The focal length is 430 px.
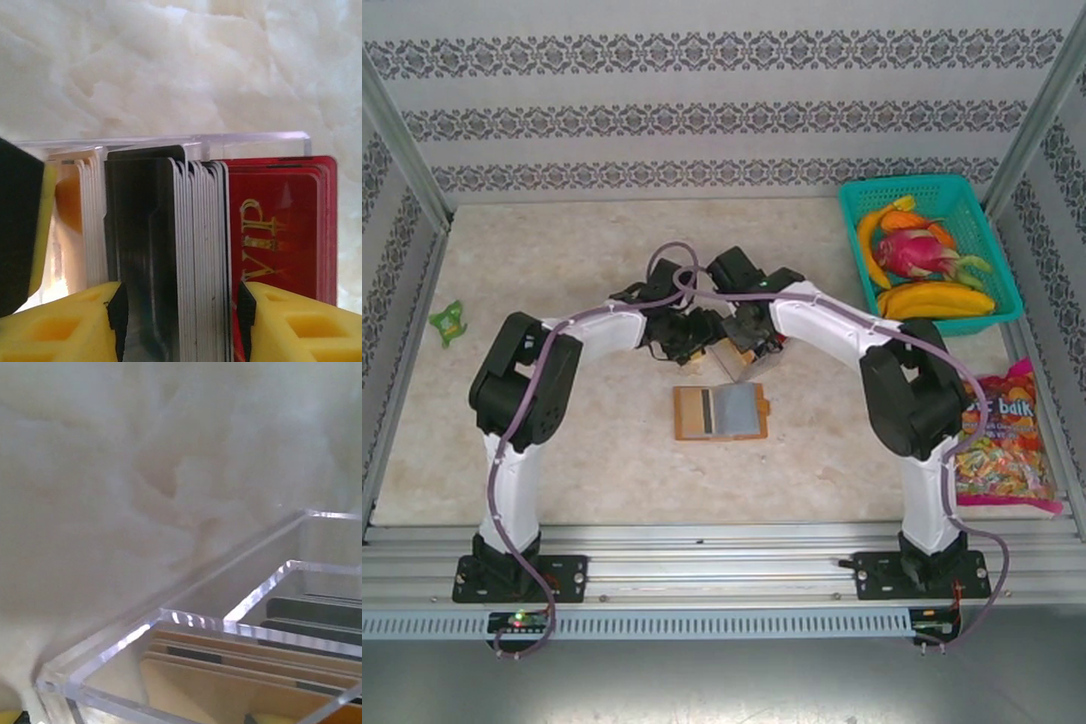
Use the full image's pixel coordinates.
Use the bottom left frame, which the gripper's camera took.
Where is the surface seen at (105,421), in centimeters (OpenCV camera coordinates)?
(-1.5, -2.4, 8.6)

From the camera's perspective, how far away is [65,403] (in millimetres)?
80

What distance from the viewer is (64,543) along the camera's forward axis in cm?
8.6

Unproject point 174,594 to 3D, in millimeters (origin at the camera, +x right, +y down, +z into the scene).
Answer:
(-2, 13, 110)

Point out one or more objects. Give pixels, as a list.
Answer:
- clear box (174, 618)

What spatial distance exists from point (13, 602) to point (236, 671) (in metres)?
0.047

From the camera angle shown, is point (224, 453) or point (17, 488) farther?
point (224, 453)

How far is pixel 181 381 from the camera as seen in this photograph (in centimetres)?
9.7

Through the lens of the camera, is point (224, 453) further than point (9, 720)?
Yes

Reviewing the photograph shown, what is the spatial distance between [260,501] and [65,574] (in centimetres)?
6.2

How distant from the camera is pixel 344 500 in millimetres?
156

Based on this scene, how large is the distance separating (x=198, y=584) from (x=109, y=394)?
0.053 m

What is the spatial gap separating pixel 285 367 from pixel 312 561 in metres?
0.062

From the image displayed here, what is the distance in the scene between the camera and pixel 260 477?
12.3cm

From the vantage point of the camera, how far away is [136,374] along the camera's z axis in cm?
8.9

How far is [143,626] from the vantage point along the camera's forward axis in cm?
10.3

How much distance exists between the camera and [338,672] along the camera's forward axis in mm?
83

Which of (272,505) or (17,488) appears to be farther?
(272,505)
